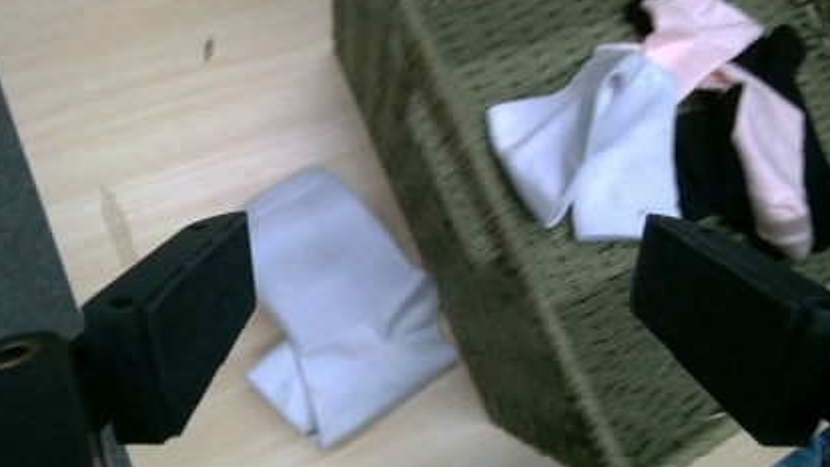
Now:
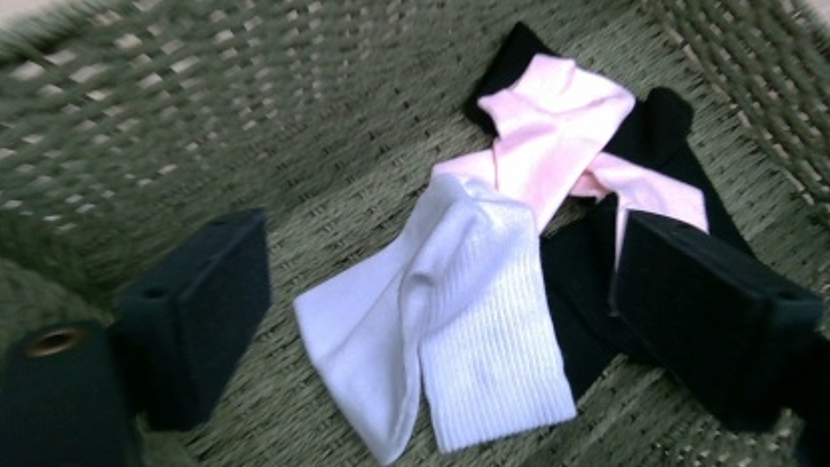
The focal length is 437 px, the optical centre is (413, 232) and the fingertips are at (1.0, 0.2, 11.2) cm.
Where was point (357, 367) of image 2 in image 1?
[536, 156]
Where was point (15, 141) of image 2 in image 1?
out of view
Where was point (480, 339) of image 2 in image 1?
[618, 169]
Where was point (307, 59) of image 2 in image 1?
out of view
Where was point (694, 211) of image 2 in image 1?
[794, 124]
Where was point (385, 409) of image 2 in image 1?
[557, 184]
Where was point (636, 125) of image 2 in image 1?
[758, 54]
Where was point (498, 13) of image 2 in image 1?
out of view
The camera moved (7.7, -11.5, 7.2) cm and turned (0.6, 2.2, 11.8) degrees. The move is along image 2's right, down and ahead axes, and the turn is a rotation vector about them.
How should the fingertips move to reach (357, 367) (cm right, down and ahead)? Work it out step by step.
In image 1: (536, 156)
Lens distortion: small
Without the rotation = (536, 156) rotated by (-0.6, -2.2, -11.8) degrees = (501, 140)
Disparity in y = 140 - 367 = -227 px
Pixels from centre = 140 - 232 = -92 px
Depth = (focal length × move down - pixels from centre × move ahead) / disparity = (437 × (-11.5) - (-92) × 7.2) / (-227) = (-5025.5 - (-662.4)) / (-227) = -4363.1 / (-227) = 19.2 cm
Right of the camera = (x - centre x) × depth / focal length = (357 - 413) × 19.2 / 437 = -2.5 cm
Down from the camera = (y - centre y) × depth / focal length = (367 - 232) × 19.2 / 437 = 5.9 cm
Offset = (right, down, depth) - fingertips = (-2.5, 5.9, 19.2) - (1.0, 0.2, 11.2) = (-3.5, 5.7, 8.0) cm
Between the fingers? no
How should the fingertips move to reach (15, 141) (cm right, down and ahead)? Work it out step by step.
In image 1: out of view, so can't triangulate
Depth by eye ≈ 13.6 cm
Right of the camera = (x - centre x) × depth / focal length = (15 - 413) × 13.6 / 437 = -12.4 cm
Down from the camera = (y - centre y) × depth / focal length = (141 - 232) × 13.6 / 437 = -2.8 cm
Offset = (right, down, depth) - fingertips = (-12.4, -2.8, 13.6) - (1.0, 0.2, 11.2) = (-13.4, -3.0, 2.4) cm
Between the fingers? no
